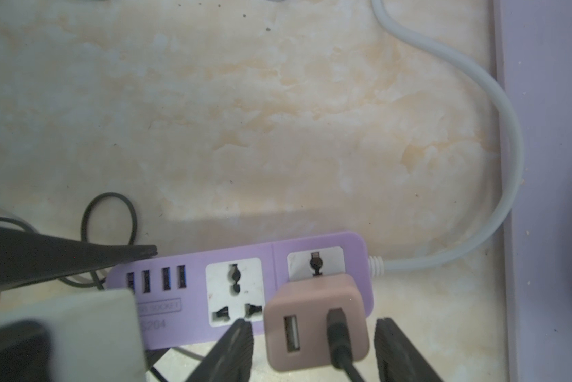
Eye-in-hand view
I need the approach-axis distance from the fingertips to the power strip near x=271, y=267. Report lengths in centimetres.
Moving straight along its axis, the tool tip reaches the level of the power strip near x=271, y=267 after 3.3 centimetres.
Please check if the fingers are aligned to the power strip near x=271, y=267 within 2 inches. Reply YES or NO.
YES
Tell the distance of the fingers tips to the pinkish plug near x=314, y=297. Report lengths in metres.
From the end effector fingertips to the pinkish plug near x=314, y=297 it is 0.007 metres.
